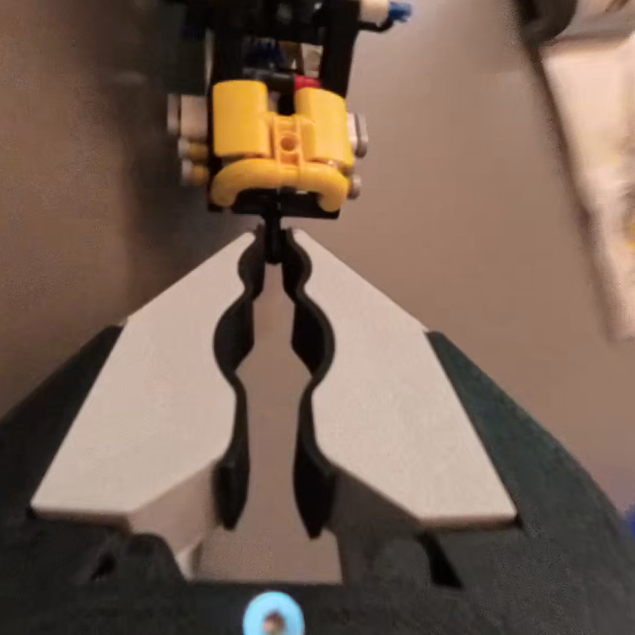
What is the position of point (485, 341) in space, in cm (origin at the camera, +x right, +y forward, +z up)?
(8.1, 26.2, -1.0)

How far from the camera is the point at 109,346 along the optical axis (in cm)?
8.8

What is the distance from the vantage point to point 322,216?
0.152m

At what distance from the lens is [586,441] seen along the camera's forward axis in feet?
1.002

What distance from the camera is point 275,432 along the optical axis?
19.4 centimetres

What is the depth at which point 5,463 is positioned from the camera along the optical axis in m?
0.068

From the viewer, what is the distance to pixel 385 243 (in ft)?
0.747

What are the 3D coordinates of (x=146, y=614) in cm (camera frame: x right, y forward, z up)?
(-1.8, 5.2, -2.9)

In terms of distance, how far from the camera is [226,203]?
0.137 metres

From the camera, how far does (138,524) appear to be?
0.209 feet

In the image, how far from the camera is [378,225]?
22.6 centimetres

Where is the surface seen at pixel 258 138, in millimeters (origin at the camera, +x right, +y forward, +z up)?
(-17, 130, 48)
